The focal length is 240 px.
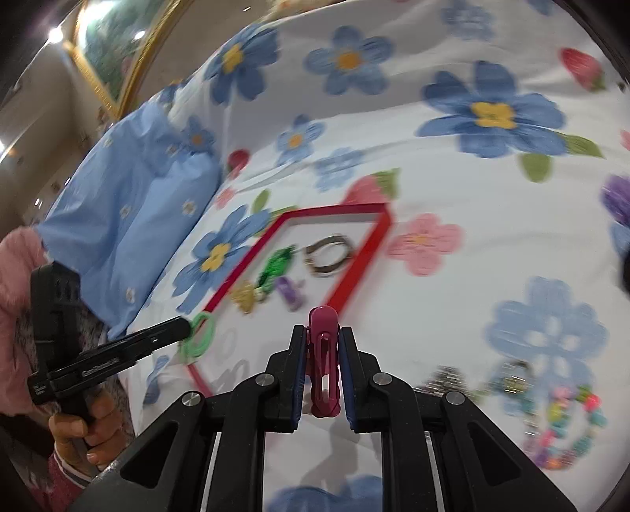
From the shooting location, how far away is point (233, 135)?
0.586 meters

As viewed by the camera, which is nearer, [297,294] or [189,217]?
[297,294]

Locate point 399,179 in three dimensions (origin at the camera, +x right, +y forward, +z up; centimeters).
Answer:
(10.8, 30.1, 12.3)

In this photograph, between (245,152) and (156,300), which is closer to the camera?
(156,300)

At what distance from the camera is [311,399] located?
115 mm

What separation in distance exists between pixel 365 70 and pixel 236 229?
1.404 feet

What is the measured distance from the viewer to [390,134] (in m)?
0.370

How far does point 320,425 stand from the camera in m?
0.158

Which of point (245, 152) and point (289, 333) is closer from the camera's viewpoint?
point (289, 333)

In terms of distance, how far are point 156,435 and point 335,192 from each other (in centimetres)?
40.3

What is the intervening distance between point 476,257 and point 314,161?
37.6 cm

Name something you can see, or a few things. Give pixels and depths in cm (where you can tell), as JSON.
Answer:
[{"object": "pink hair clip", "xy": [324, 362], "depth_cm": 11.5}, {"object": "blue pillow", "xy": [130, 225], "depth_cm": 60.7}, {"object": "colourful bead bracelet", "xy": [567, 425]}]

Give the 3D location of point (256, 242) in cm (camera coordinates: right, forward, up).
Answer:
(-10.3, 38.2, 4.5)

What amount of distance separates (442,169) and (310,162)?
0.923 ft

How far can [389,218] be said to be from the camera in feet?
0.862

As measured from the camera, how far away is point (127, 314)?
0.514 metres

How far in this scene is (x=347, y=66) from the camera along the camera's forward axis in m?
0.350

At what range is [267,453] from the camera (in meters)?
0.155
